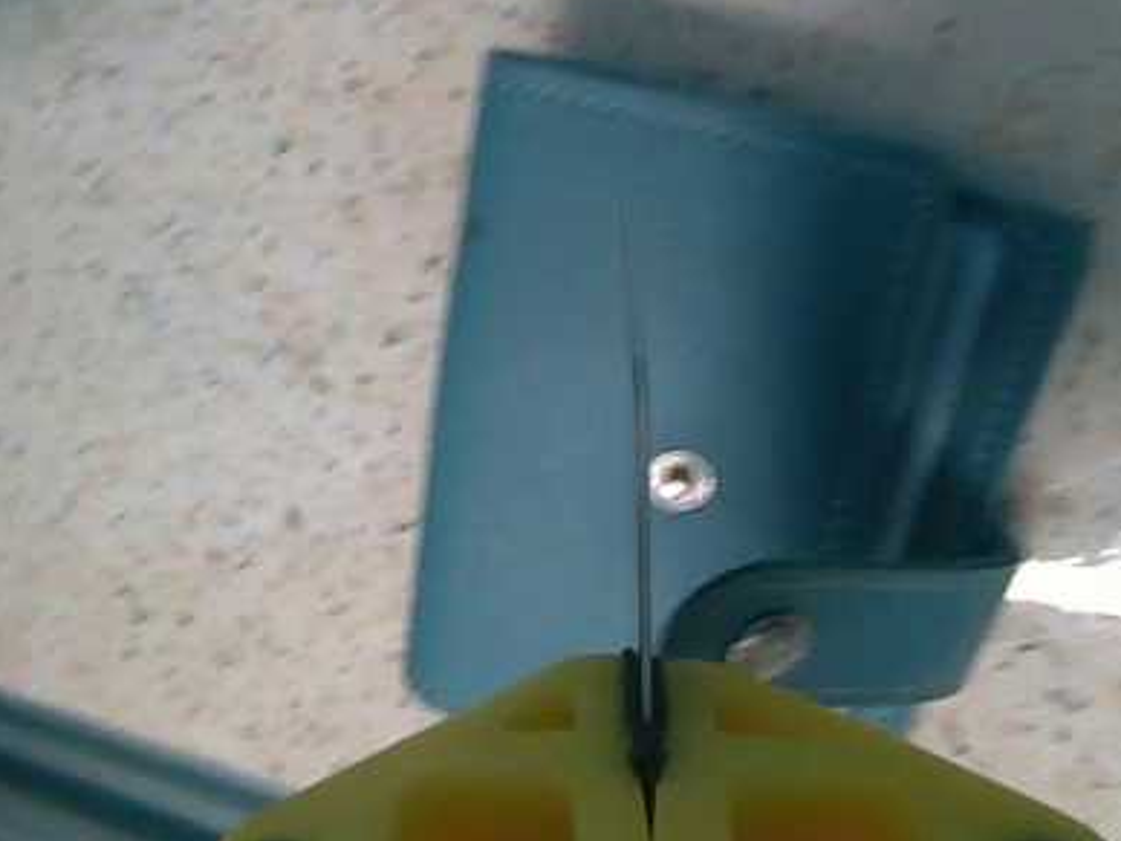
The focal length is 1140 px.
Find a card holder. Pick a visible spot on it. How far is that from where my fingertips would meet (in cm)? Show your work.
Where the fingertips would meet: pixel (653, 723), depth ≈ 9.3 cm
Card holder: pixel (853, 313), depth ≈ 14.1 cm
Ahead = object depth - fingertip depth = 14.1 - 9.3 = 4.8 cm
Right of the fingertips ≈ 2.6 cm
Down from the fingertips ≈ -3.3 cm
Straight-line distance = √(ahead² + right² + down²) = √(4.8² + 2.6² + (-3.3)²) = 6.4 cm
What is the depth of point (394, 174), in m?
0.190
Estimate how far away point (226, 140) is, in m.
0.208
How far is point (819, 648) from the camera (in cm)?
13.1
